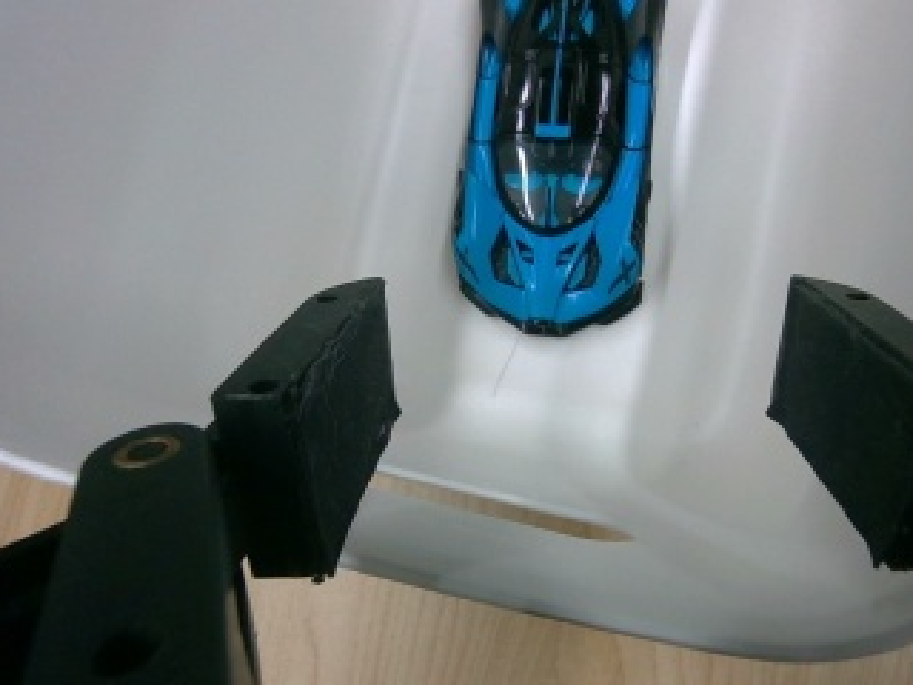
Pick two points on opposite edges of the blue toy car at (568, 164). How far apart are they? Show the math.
True span: about 5.9 cm
Opposite edges: (466, 156), (648, 171)
Span in pixels = sqrt((648 - 466)^2 + (171 - 156)^2) = 183 px
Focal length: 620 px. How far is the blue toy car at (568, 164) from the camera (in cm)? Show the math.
Depth = focal length * true span / span in pixels = 620 * 5.9 / 183 = 20.0 cm
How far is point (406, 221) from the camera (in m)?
0.218
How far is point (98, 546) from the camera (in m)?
0.057
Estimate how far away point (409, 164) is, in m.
0.220
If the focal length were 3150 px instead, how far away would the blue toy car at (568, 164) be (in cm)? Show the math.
Depth = focal length * true span / span in pixels = 3150 * 5.9 / 183 = 101.6 cm
